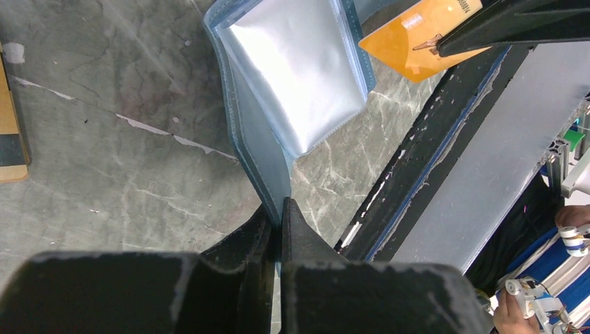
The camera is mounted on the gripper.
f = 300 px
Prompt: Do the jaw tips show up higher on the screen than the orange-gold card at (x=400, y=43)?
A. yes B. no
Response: B

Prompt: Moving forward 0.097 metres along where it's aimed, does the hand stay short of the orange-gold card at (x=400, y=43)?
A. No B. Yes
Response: A

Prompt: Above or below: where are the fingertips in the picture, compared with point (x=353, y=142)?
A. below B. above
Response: A

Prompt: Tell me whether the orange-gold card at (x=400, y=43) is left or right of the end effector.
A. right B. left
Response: A

